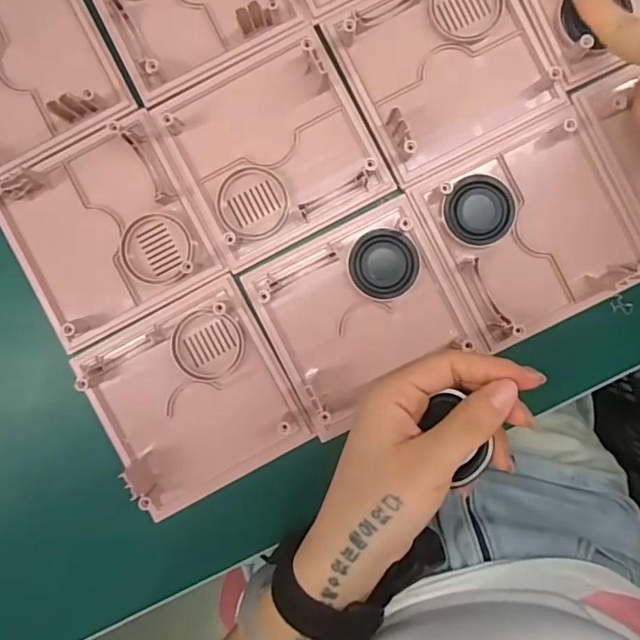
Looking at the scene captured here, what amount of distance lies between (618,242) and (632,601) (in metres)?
0.26

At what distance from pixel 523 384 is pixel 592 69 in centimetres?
18.3

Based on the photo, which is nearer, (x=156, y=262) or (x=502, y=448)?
(x=502, y=448)

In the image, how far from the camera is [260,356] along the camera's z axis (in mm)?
308

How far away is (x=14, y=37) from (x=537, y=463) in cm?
46.9

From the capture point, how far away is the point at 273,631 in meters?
0.30

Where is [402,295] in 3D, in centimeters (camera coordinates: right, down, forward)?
(4.8, -1.5, 30.1)

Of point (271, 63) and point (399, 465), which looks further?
point (271, 63)

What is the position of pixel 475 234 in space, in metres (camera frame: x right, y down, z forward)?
(0.089, -0.050, 0.296)

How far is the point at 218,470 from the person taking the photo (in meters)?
0.32

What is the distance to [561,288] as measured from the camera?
301 mm

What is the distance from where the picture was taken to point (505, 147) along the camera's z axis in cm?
29.5

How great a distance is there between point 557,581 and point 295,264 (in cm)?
27.3

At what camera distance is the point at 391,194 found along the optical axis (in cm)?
29.9

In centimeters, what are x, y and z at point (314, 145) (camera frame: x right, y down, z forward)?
(-0.3, -10.2, 29.5)

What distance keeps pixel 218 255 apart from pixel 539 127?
20.0cm

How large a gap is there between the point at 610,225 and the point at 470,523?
21.7 centimetres

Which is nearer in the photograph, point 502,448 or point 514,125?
point 502,448

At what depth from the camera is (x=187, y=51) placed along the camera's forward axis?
11.50 inches

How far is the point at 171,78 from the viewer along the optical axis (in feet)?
0.97

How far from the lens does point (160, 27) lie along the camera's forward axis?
0.29m
